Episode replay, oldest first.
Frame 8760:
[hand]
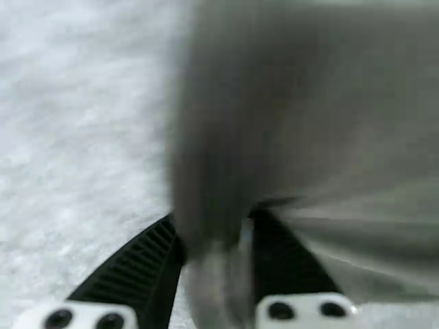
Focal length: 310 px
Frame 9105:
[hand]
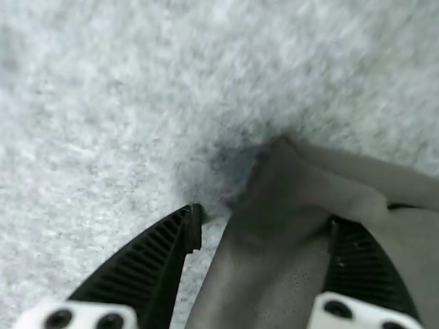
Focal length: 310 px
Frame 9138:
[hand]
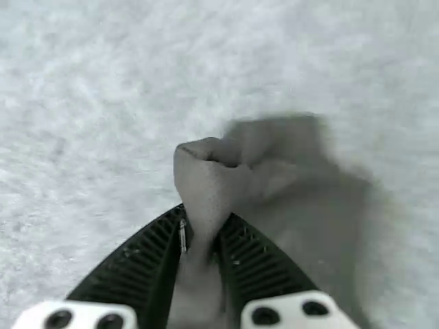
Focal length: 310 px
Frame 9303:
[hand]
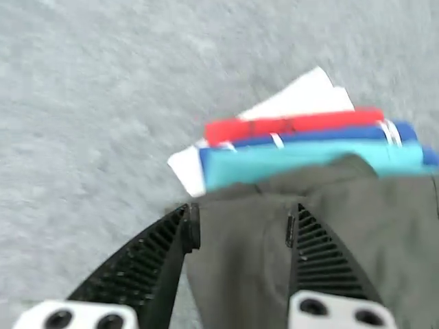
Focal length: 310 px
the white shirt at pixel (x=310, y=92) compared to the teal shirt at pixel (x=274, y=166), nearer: the teal shirt
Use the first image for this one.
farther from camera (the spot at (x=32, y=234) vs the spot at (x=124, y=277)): the spot at (x=32, y=234)
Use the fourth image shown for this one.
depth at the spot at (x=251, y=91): 0.293m
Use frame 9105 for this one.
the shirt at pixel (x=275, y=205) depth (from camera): 0.113m
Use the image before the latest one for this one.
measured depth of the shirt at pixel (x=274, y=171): 0.188m
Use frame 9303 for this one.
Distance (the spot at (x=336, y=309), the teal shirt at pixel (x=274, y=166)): 0.142m
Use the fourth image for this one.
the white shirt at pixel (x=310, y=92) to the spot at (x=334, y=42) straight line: 0.089m
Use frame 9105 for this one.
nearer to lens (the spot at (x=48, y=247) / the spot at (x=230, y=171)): the spot at (x=230, y=171)
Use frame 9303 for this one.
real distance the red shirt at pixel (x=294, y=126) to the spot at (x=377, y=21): 0.195m
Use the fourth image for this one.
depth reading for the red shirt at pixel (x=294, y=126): 0.247m
